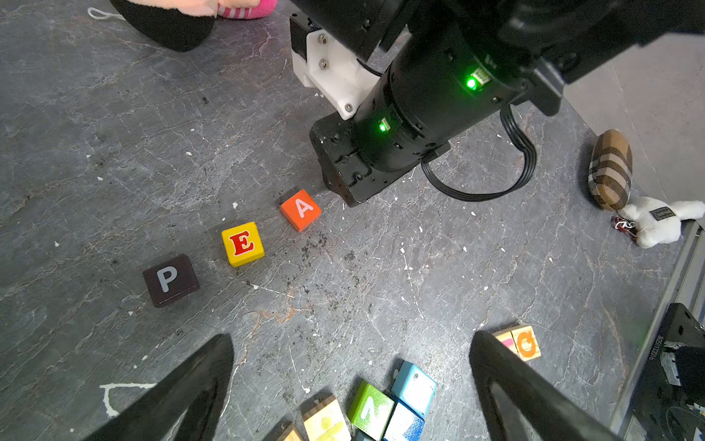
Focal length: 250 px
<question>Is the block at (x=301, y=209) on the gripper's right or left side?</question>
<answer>Left.</answer>
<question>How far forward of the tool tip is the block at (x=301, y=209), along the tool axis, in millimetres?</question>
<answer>About 158 millimetres.</answer>
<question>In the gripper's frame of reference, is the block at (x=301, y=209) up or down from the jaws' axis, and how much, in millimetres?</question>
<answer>Down by 22 millimetres.</answer>
